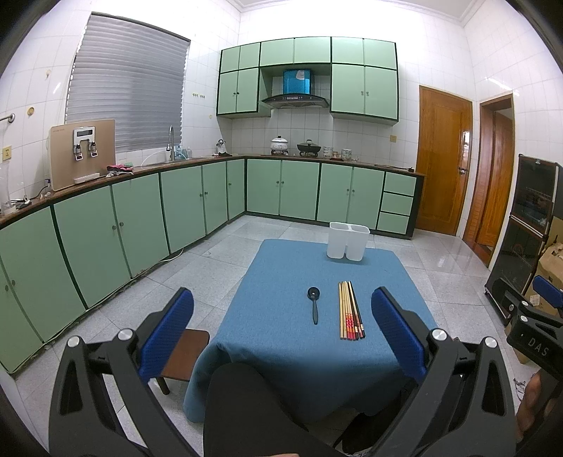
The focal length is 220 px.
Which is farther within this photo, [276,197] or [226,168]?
[276,197]

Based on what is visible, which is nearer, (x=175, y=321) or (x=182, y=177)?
(x=175, y=321)

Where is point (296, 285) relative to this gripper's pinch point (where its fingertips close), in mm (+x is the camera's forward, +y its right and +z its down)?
(517, 41, 133)

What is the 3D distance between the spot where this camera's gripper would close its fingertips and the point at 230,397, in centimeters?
33.1

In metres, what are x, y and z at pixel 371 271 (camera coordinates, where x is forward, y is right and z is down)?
(0.723, 0.320, 0.148)

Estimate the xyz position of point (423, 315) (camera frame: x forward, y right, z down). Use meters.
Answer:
(0.500, 0.412, 0.248)

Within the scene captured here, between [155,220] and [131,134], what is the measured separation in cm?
92.8

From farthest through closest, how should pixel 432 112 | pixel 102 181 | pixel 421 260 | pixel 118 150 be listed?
pixel 432 112 > pixel 421 260 > pixel 118 150 > pixel 102 181

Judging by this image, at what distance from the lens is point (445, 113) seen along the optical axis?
1.968m

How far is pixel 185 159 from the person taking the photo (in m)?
2.073

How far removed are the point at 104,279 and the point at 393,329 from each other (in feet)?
5.096

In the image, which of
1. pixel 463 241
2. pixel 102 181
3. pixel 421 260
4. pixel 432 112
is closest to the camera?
pixel 102 181

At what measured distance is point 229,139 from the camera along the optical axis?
302.7cm

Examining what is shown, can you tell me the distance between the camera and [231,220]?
260.6cm

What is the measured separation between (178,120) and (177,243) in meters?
1.421

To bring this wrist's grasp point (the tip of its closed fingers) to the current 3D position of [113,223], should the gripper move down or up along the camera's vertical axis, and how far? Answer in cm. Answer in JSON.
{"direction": "up", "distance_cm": 8.2}

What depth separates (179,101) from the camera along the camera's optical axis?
6.329 feet

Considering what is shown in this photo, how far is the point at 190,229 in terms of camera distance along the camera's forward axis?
1.841 metres

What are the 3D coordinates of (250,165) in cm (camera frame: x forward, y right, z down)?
(260.1, -40.0, -80.9)

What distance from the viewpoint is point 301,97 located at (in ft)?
7.101

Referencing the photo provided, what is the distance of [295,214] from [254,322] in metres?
2.201

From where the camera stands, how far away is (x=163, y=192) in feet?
4.808

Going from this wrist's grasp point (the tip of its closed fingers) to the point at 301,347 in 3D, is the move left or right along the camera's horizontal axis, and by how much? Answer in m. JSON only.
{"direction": "right", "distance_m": 0.042}

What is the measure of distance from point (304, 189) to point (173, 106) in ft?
5.936

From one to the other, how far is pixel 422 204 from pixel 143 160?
11.166 ft

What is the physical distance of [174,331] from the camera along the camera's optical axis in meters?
0.090

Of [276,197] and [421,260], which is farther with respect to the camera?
[276,197]
